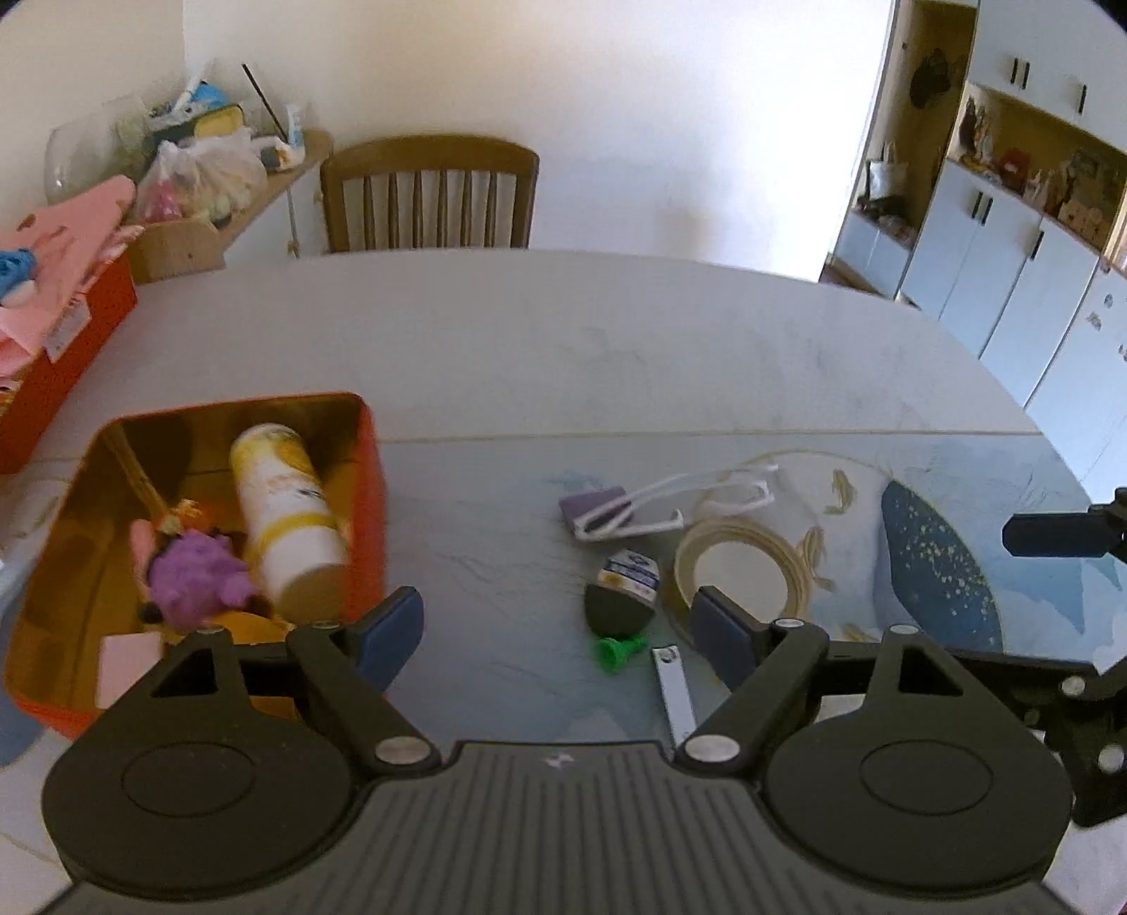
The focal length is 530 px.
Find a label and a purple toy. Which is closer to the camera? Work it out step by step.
Label: pixel (627, 570), depth ~ 25.8 cm
Purple toy: pixel (197, 579), depth ~ 19.0 cm
Comparison: 19.0 < 25.8
Answer: purple toy
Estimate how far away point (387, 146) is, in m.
0.882
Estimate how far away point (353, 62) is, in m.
0.780
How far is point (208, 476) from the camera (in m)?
0.279
